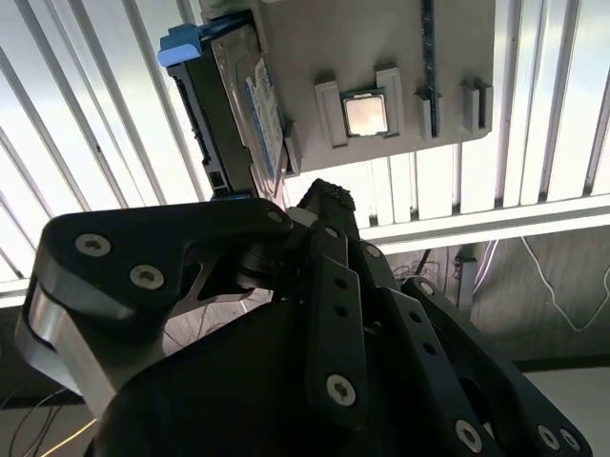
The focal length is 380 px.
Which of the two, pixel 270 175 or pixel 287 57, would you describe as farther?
pixel 287 57

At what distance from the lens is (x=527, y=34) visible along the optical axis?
0.930 feet

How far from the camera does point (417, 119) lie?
1.011ft

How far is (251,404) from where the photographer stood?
0.06m

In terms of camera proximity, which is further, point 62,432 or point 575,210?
point 62,432

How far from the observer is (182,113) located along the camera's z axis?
32.4 centimetres

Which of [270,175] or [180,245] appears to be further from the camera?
[270,175]

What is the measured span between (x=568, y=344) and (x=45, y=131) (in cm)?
200.2

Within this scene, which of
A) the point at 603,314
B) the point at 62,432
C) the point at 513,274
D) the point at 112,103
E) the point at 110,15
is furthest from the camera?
the point at 62,432

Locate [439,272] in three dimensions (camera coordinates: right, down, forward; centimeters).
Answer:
(52.4, 17.7, 144.9)

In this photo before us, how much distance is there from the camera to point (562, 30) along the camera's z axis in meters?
0.28

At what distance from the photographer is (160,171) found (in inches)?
13.90

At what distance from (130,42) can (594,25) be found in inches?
13.88

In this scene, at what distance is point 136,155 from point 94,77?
7.1 centimetres

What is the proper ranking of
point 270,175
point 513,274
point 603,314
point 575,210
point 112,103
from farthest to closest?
point 603,314
point 513,274
point 575,210
point 112,103
point 270,175

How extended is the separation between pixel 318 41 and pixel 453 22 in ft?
0.32

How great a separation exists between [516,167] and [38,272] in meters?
0.37

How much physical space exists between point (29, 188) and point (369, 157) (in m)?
0.33

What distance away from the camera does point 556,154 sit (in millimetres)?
332

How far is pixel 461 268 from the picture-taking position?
4.525 ft

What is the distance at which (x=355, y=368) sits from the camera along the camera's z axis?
70mm

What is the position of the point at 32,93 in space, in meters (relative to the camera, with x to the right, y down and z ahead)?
(-0.229, -0.113, 0.317)

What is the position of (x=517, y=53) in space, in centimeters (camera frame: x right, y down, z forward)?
(16.6, -13.5, 29.1)
